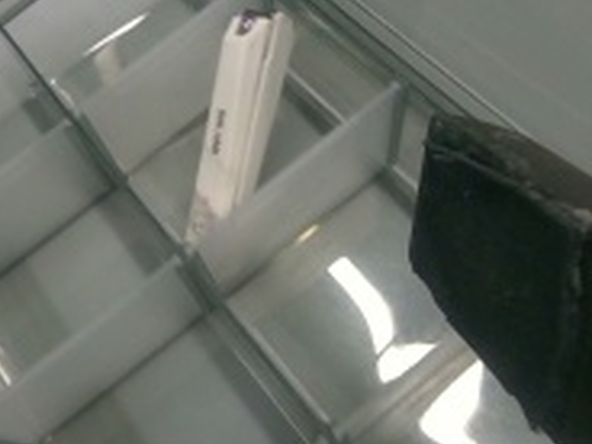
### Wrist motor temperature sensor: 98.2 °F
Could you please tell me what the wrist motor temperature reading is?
98.2 °F

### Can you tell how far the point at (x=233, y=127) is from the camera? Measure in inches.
7.1 in.

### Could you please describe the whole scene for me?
The photo looks down on a clear, glossy tray or case split into compartments by translucent dividers. A slim, whitish object with small dark printing and a purple tip leans in one compartment near the top. A dark, rough-looking piece, probably part of the gripper, comes in from the right, and bright reflections shine near the bottom.

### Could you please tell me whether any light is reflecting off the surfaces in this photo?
Yes, bright reflections are visible.

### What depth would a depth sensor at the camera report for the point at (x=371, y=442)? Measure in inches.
7.0 in.

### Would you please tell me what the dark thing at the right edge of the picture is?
Probably a black gripper finger

